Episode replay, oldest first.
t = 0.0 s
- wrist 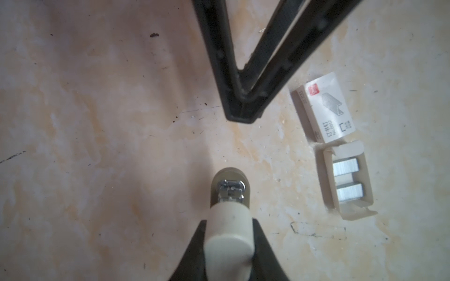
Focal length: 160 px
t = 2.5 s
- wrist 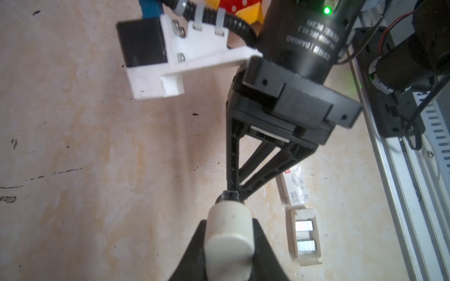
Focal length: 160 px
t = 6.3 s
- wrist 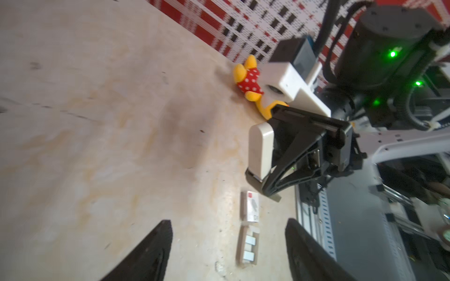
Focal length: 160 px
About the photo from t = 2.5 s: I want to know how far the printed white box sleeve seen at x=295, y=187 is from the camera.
8.9 inches.
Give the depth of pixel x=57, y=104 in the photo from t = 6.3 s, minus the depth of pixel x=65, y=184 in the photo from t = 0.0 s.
2.7 inches.
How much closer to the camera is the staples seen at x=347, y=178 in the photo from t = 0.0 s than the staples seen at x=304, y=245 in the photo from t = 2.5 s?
2.4 inches.
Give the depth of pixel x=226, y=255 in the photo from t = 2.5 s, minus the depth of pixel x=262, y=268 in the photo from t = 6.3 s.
-9.4 inches.
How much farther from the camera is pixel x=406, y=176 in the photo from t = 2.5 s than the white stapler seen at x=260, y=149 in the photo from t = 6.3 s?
3.5 inches.
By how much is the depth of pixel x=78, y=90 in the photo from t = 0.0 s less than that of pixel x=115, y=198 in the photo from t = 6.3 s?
2.6 inches.
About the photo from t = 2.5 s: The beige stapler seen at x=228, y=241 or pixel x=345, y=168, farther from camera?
Pixel x=345, y=168.
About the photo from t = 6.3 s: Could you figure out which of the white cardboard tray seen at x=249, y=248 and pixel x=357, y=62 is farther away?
The white cardboard tray seen at x=249, y=248.
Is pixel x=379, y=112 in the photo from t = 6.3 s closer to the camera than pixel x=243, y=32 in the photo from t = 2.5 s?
No.
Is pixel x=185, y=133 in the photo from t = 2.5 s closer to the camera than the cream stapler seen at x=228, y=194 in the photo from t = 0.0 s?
No.
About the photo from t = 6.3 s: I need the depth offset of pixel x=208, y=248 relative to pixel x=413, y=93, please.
3.3 inches.
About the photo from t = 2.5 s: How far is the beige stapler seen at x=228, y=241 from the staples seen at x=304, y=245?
8.5 inches.
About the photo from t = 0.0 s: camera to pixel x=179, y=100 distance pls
6.4 inches.
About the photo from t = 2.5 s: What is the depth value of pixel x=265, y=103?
3.7 inches.
